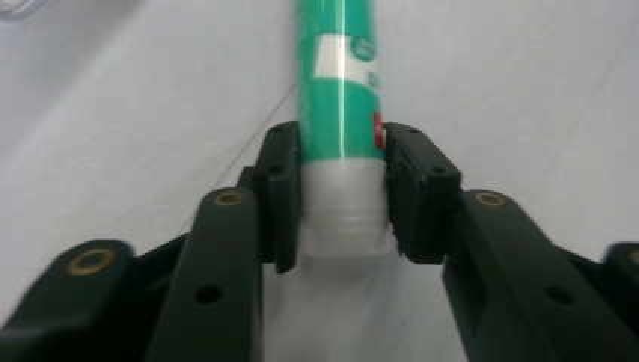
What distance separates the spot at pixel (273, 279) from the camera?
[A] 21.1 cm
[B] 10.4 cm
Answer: [B] 10.4 cm
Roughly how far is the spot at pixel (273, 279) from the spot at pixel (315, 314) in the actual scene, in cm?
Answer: 1.8 cm
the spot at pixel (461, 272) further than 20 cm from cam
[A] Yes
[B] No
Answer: [B] No
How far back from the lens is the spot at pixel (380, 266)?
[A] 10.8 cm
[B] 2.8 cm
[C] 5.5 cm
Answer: [A] 10.8 cm
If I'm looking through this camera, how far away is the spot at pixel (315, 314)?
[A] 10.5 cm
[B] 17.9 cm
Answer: [A] 10.5 cm
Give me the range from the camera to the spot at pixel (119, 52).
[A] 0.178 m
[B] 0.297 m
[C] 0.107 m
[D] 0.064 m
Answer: [C] 0.107 m
